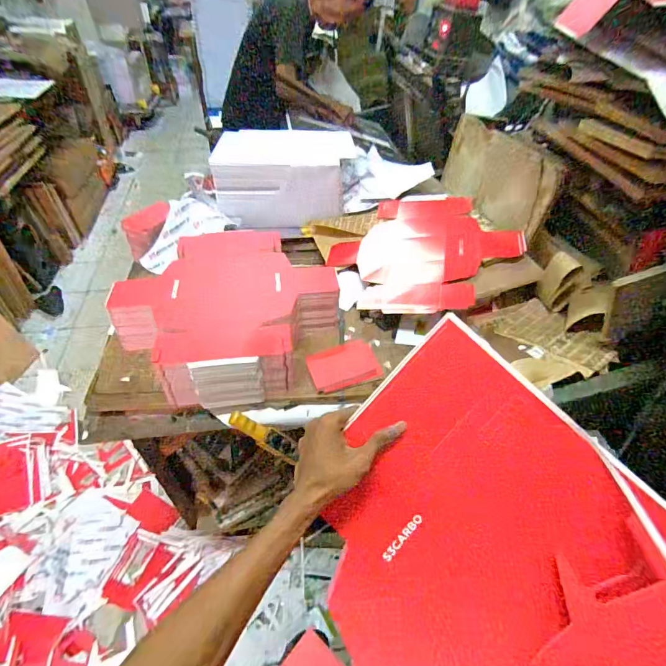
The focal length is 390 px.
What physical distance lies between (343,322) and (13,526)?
1.36 meters

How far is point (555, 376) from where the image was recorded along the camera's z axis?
0.82m

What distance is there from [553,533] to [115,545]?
4.608 feet

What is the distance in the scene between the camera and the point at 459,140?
1.20m

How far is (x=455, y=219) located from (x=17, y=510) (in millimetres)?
1766

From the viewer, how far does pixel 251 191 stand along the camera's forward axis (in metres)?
1.16

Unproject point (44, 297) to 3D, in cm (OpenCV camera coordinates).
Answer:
(-153.6, -18.7, 207.6)

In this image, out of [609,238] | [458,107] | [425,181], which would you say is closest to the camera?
[609,238]

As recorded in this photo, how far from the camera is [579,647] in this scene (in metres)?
0.42

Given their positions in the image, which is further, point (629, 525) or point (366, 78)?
point (366, 78)

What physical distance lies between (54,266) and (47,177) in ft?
1.68

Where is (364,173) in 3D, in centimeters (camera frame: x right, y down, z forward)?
(10.2, -50.8, 124.4)

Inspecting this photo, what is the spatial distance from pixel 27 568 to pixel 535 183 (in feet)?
6.16

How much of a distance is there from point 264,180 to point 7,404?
4.898 feet

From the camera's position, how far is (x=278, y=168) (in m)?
1.14

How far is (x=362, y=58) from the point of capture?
1991 mm

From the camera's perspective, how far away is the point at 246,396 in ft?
2.56

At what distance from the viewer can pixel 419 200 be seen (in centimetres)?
118.6

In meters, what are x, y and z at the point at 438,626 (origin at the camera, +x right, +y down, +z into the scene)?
(0.120, 0.331, 0.440)

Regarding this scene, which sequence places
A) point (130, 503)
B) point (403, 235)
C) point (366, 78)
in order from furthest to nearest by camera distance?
point (366, 78) > point (130, 503) > point (403, 235)

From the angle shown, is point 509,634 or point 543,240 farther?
point 543,240

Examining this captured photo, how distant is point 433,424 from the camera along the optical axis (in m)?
0.47

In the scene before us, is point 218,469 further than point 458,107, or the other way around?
point 458,107
